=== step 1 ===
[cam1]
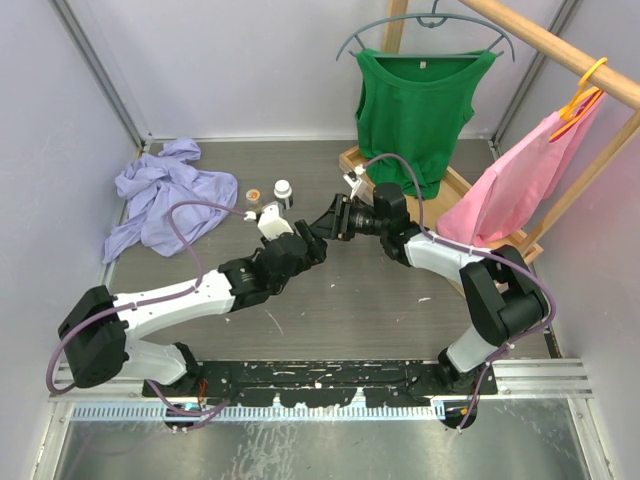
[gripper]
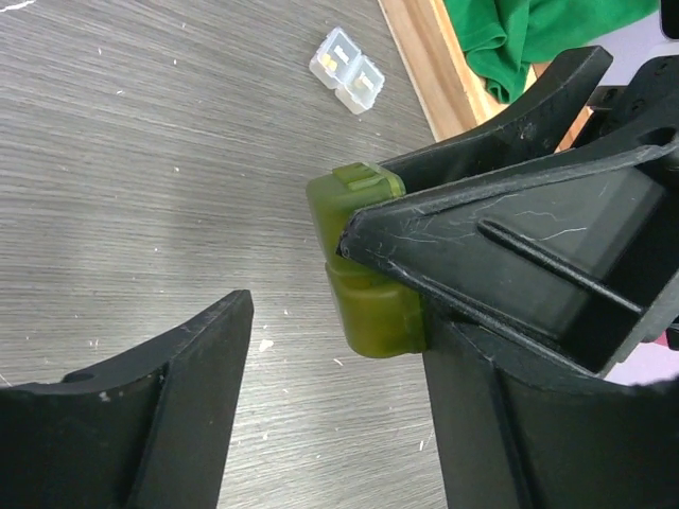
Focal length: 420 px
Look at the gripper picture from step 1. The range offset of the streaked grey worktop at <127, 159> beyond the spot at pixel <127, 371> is 7 inches.
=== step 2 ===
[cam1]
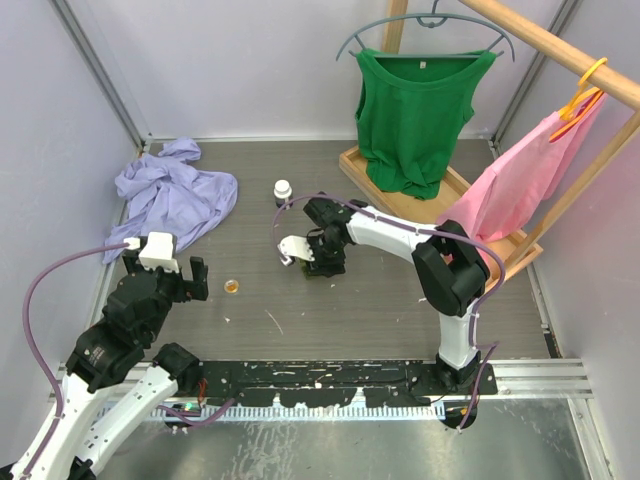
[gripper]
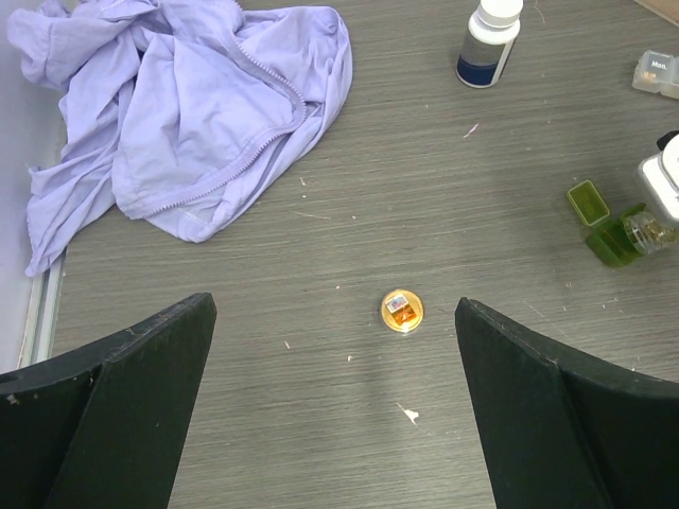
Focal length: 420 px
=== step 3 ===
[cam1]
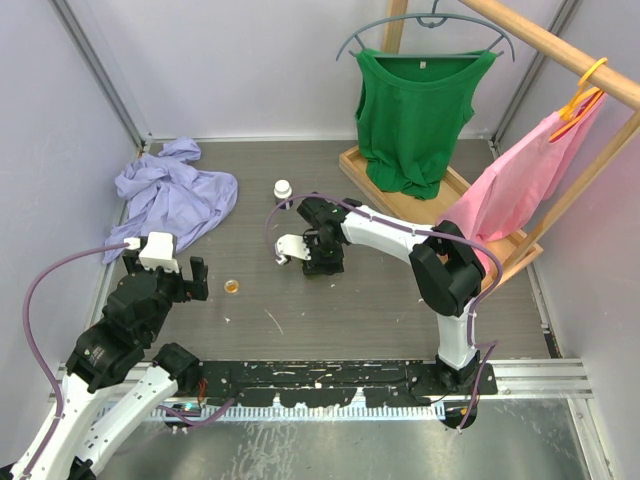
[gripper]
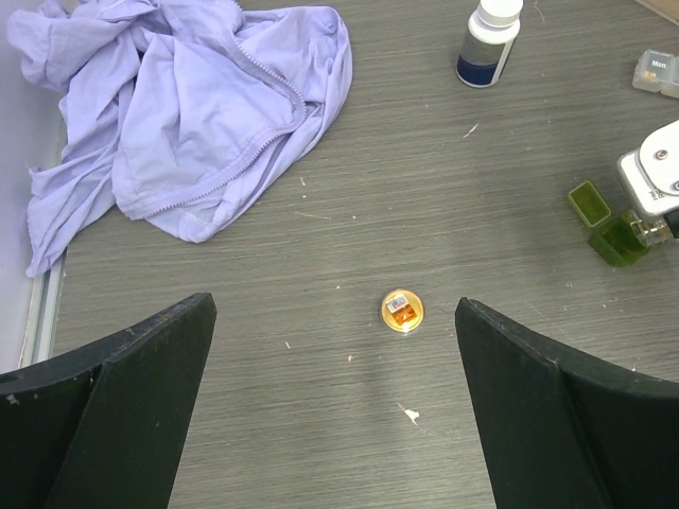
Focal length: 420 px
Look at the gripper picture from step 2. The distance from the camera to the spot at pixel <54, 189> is 15 inches.
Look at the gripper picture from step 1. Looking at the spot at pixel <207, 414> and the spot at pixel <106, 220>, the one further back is the spot at pixel <106, 220>.
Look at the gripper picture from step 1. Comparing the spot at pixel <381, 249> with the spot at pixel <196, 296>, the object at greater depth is the spot at pixel <196, 296>.
